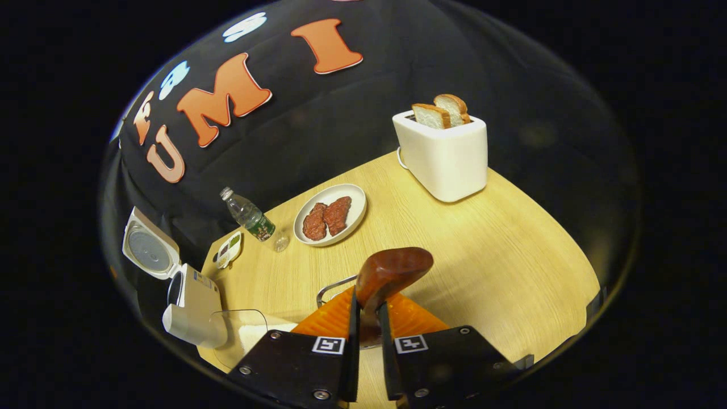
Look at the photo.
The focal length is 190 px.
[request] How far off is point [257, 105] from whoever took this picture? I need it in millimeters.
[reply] 413 mm
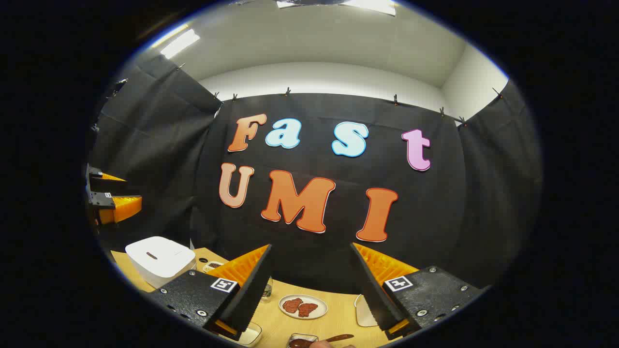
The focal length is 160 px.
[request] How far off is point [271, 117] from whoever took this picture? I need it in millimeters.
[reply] 938 mm
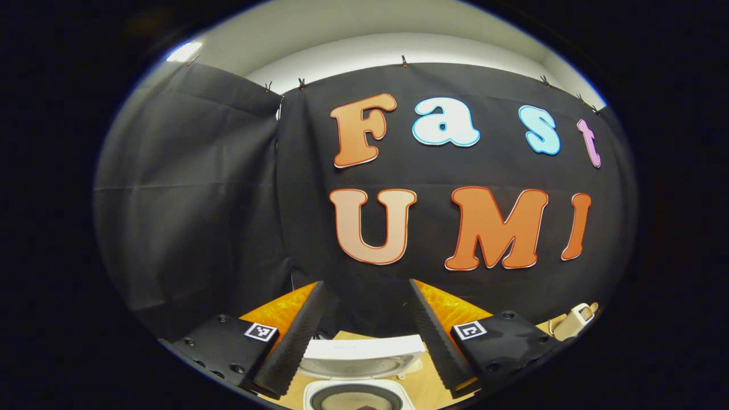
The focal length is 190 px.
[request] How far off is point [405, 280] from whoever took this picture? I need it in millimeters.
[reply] 621 mm
